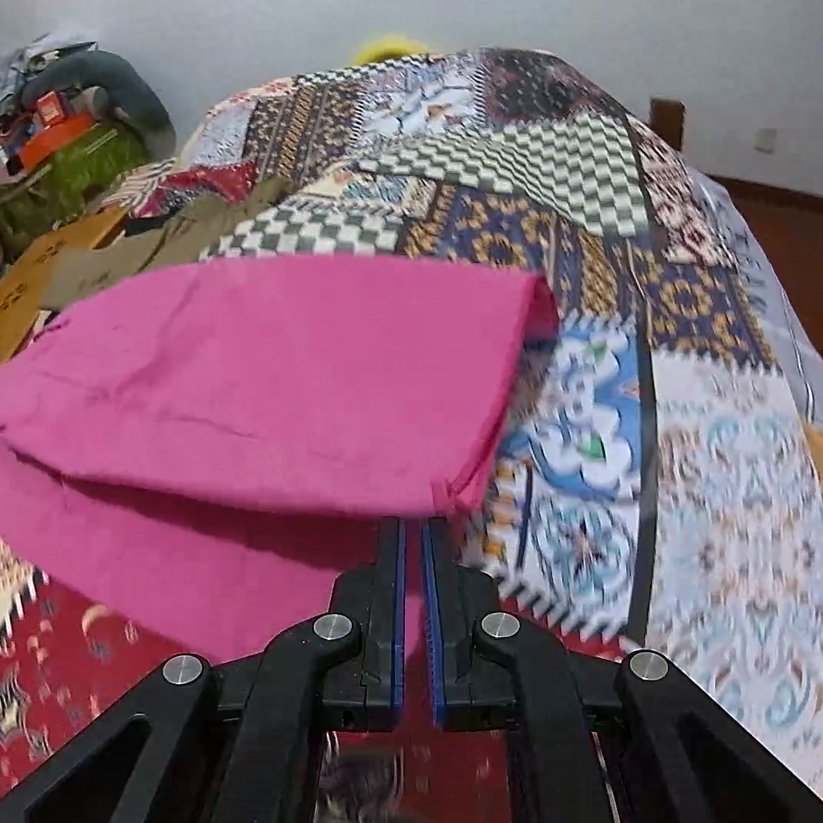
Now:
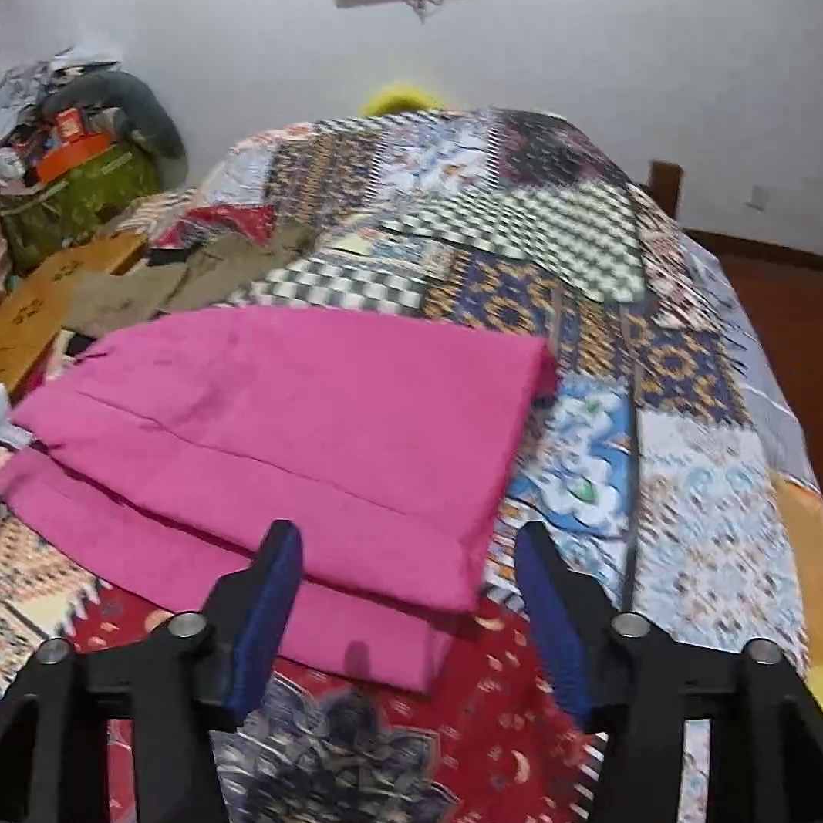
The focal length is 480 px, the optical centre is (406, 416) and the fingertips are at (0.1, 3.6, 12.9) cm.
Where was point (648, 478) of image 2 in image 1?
[665, 430]
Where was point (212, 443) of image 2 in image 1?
[162, 409]
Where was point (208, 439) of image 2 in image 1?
[158, 406]
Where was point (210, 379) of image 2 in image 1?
[163, 341]
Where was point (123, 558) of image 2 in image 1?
[63, 547]
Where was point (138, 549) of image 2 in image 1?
[80, 534]
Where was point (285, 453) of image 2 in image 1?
[242, 414]
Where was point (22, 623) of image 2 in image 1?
out of view
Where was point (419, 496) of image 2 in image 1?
[394, 451]
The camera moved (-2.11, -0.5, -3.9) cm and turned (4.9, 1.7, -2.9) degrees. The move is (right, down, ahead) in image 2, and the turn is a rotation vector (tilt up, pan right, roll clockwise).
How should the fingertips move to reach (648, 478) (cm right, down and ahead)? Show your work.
Same point in image 1: (665, 430)
Lens distortion: too large to triangulate
Depth by eye ~ 27.1 cm
Right of the camera ~ 15.2 cm
Down from the camera ~ 3.9 cm
Offset = (right, down, depth) - fingertips = (15.2, 3.9, 27.1) - (0.1, 3.6, 12.9) = (15.1, 0.3, 14.2) cm
If I closed now, would that point be between the fingertips? no
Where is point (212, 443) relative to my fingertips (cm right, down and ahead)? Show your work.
Same point in image 1: (162, 409)
Lens distortion: too large to triangulate
Depth by eye ~ 23.7 cm
Right of the camera ~ -10.2 cm
Down from the camera ~ 1.4 cm
Offset = (right, down, depth) - fingertips = (-10.2, 1.4, 23.7) - (0.1, 3.6, 12.9) = (-10.3, -2.2, 10.8) cm
If I closed now, would that point be between the fingertips? no
